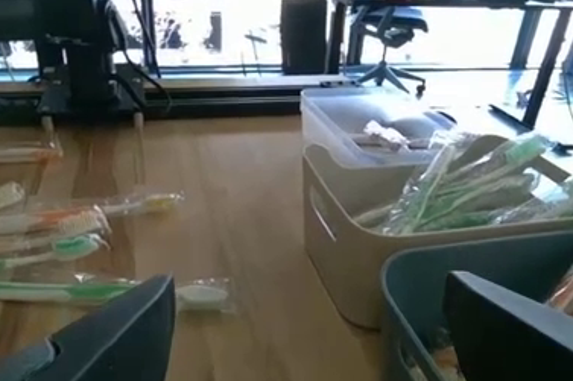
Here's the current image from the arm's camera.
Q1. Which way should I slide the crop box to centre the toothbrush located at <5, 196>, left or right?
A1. Left.

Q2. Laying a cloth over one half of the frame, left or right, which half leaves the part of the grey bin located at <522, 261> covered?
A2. Right.

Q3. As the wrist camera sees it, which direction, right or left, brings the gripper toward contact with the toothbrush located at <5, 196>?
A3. Left.

